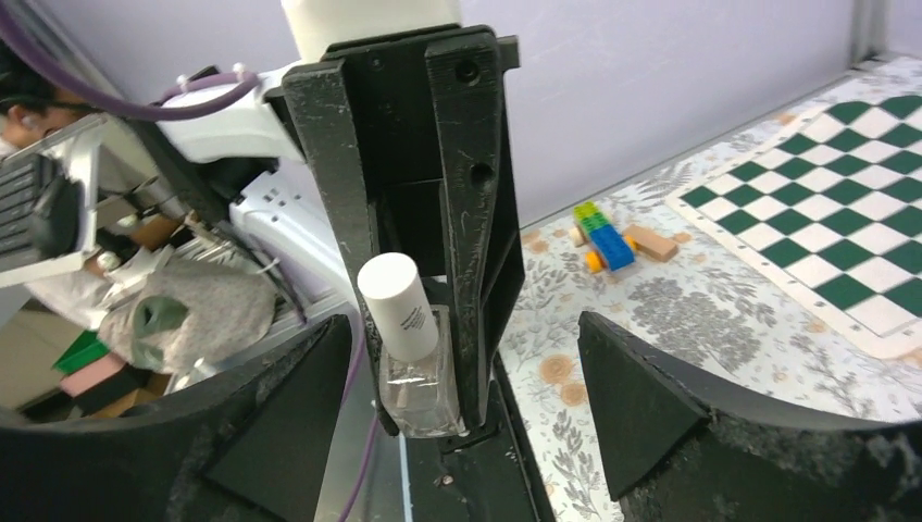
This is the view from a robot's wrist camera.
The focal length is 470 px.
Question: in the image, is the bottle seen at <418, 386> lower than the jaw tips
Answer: Yes

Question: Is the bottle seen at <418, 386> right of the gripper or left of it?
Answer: Left

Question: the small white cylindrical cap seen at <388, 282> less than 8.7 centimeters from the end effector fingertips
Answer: Yes

